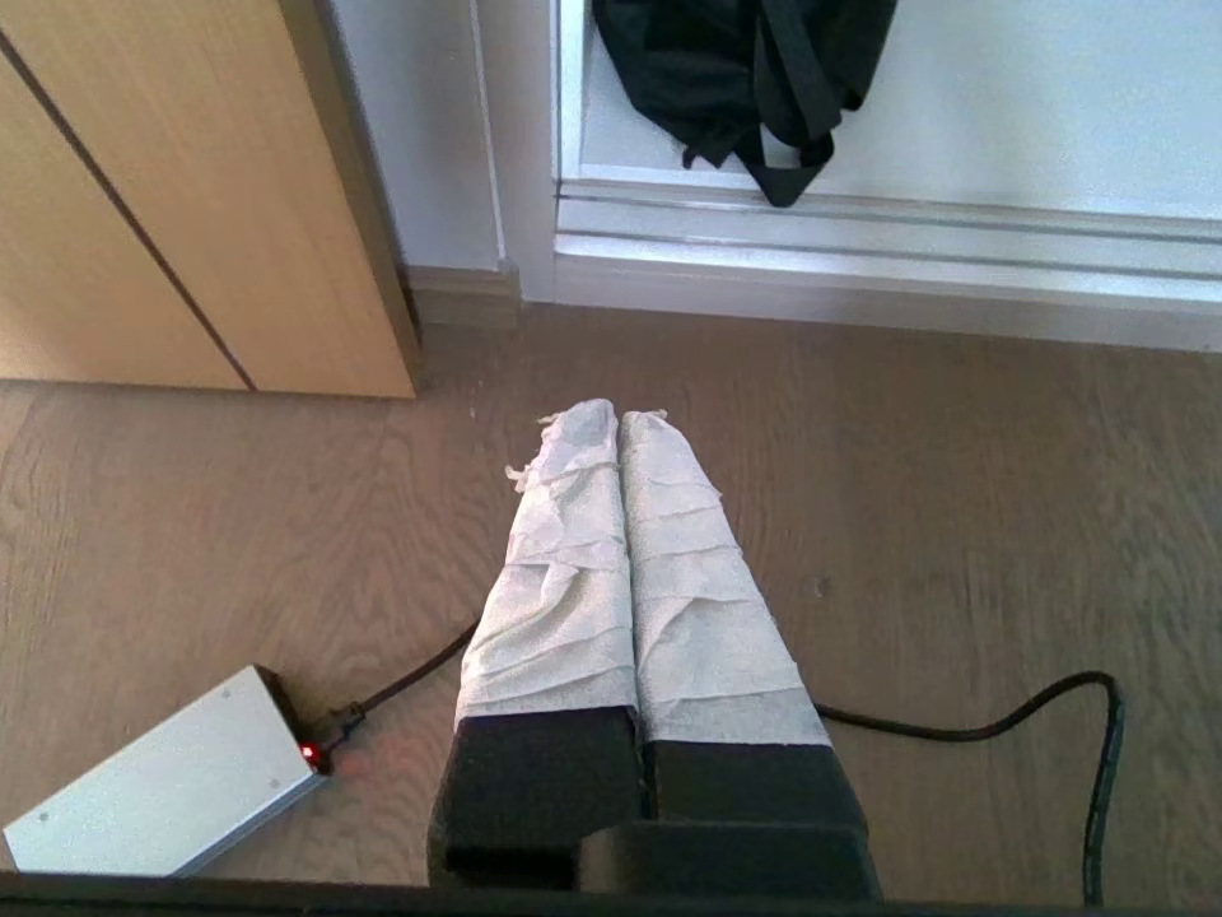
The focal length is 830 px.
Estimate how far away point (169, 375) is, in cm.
75.3
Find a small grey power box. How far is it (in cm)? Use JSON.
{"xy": [204, 778], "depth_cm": 61.2}
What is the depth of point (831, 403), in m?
0.779
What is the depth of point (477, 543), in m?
0.735
